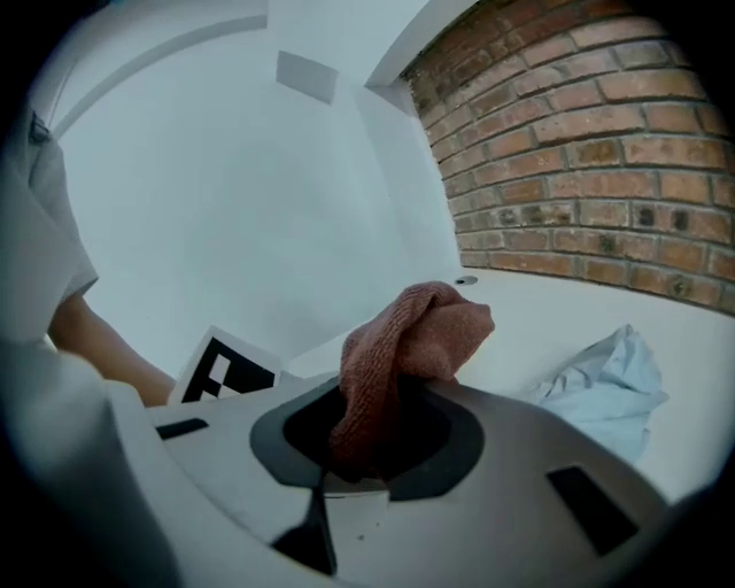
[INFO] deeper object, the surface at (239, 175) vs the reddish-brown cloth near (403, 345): The surface at (239, 175).
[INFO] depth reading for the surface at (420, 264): 53.3 cm.
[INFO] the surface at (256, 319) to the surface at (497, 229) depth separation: 6.9 cm.
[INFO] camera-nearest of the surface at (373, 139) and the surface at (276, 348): The surface at (373, 139).
